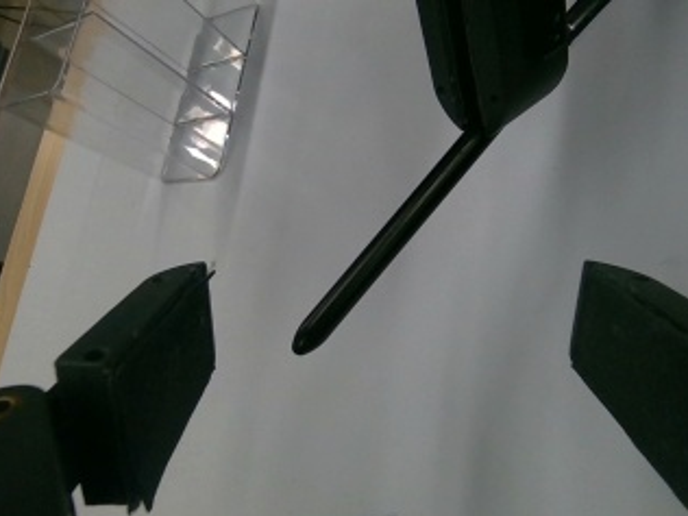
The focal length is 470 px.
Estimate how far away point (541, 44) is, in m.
0.11
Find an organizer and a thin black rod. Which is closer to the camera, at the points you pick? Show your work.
Organizer: at (125, 72), depth ~ 23.2 cm
Thin black rod: at (329, 312), depth ~ 11.7 cm
Compare the depths: 11.7 < 23.2
Closer: thin black rod
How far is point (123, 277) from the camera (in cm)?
31.4
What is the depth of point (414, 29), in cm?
24.1
